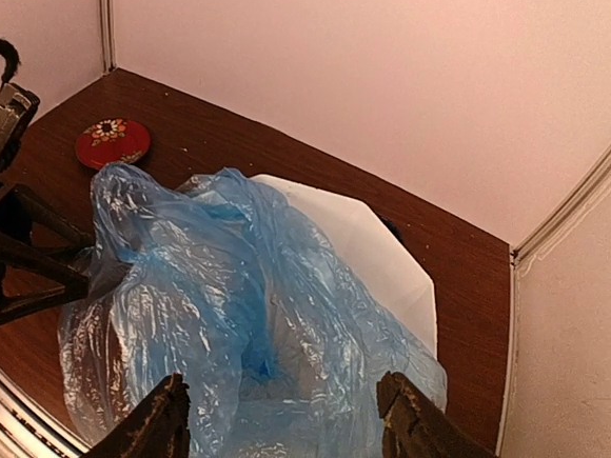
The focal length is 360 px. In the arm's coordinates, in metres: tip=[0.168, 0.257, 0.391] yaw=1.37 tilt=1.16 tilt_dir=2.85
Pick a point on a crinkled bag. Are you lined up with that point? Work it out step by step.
Crinkled bag: pixel (221, 289)
Spot straight below the gripper: (227, 450)
Gap right in the picture ≈ -0.020 m
Gap up in the picture ≈ 0.073 m
Picture right, in the arm's axes = (cos(yaw), sin(yaw)) = (cos(1.37), sin(1.37)) = (0.199, 0.980)
Picture up, in the arm's axes = (-sin(yaw), cos(yaw)) = (-0.980, 0.199)
Move = gap right × picture right + gap up × picture up = -0.020 × (0.199, 0.980) + 0.073 × (-0.980, 0.199) = (-0.076, -0.005) m
New position = tip + move = (0.168, 0.257) + (-0.076, -0.005) = (0.092, 0.252) m
Length of the move = √((-0.076)² + (-0.005)²) = 0.076 m
Lined up (within 0.02 m)? 0.076 ≥ 0.02, so no
